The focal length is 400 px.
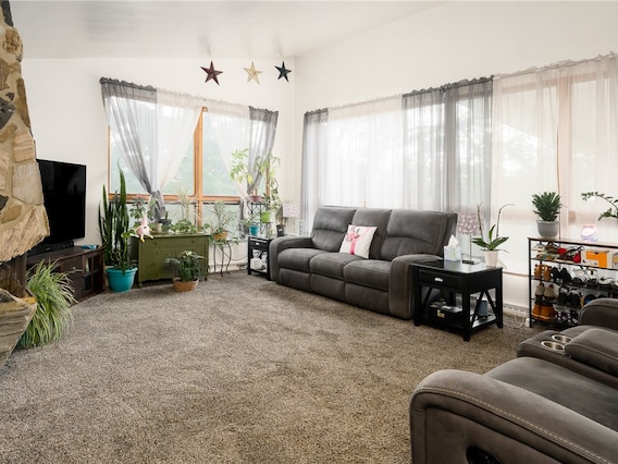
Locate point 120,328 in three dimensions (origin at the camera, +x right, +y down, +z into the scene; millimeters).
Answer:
(-1590, 812, 3450)

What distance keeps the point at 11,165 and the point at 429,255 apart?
3.34m

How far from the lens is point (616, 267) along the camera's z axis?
3.03 metres

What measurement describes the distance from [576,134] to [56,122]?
5340 millimetres

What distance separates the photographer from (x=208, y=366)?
267 cm

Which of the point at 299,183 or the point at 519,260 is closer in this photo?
the point at 519,260

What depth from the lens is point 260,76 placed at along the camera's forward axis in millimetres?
6362

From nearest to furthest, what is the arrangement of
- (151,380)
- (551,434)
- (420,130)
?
(551,434)
(151,380)
(420,130)

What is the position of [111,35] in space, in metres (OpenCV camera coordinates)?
(-1.96, -1.95, 4.06)

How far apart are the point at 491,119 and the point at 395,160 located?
4.17 feet

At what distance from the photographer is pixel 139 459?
67.0 inches

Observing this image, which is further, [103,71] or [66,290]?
[103,71]

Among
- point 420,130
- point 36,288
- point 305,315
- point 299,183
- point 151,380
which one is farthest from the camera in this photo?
point 299,183

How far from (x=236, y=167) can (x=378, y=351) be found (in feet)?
13.0

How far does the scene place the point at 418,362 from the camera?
8.94 feet

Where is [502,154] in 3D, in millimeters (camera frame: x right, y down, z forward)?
(1940, -780, 4021)

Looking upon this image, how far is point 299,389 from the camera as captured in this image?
233 cm

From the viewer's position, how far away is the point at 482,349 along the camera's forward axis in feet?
9.81

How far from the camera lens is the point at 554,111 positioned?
144 inches

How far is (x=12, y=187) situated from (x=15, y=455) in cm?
150

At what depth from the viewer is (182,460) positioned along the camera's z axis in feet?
5.55

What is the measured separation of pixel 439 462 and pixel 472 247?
3.54 m

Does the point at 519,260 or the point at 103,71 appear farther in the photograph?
the point at 103,71
